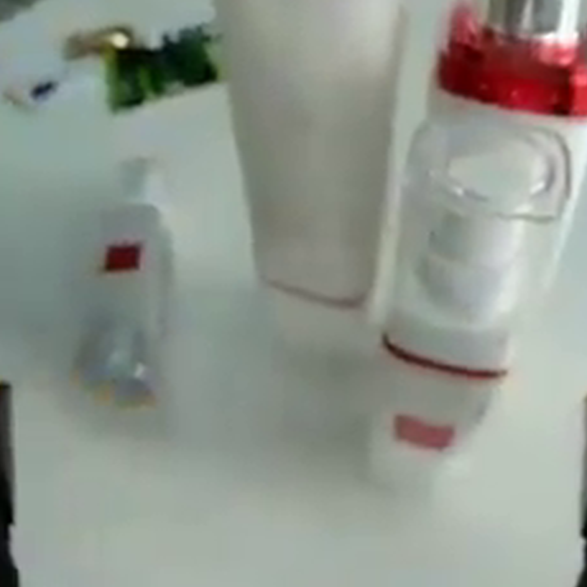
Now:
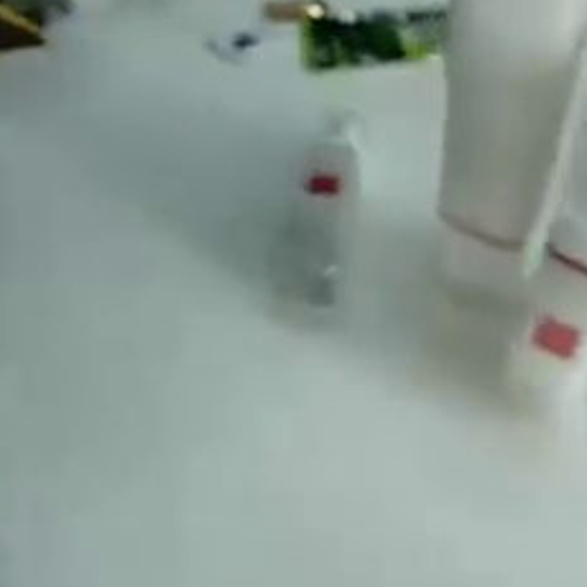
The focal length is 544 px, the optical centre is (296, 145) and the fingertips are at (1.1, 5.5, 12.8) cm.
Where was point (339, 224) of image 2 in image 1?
[147, 303]
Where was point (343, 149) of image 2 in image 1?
[140, 210]
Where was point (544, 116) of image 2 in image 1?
[360, 147]
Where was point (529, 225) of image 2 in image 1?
[367, 278]
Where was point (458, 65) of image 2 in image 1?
[240, 96]
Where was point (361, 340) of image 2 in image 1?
[194, 437]
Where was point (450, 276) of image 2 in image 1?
[287, 343]
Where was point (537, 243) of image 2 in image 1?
[379, 303]
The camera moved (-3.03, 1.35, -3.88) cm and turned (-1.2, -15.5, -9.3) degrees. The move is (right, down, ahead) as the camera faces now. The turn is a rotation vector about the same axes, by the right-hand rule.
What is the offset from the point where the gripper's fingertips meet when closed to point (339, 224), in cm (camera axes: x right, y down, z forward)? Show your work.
In image 1: (147, 303)
Lens distortion: too large to triangulate
Depth by eye ≈ 23.1 cm
Right of the camera = (x - centre x) · depth / focal length = (339 - 296) · 23.1 / 544 = 1.8 cm
Down from the camera = (y - centre y) · depth / focal length = (224 - 145) · 23.1 / 544 = 3.4 cm
Offset = (right, down, depth) - fingertips = (1.8, 3.4, 23.1) - (1.1, 5.5, 12.8) = (0.7, -2.1, 10.3) cm
Would the fingertips close on that exact spot? no
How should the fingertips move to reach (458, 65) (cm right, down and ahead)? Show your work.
In image 1: (240, 96)
Lens distortion: too large to triangulate
Depth by eye ≈ 18.5 cm
Right of the camera ≈ 5.7 cm
Down from the camera ≈ -2.9 cm
Offset = (right, down, depth) - fingertips = (5.7, -2.9, 18.5) - (1.1, 5.5, 12.8) = (4.6, -8.4, 5.7) cm
Would the fingertips close on that exact spot? no
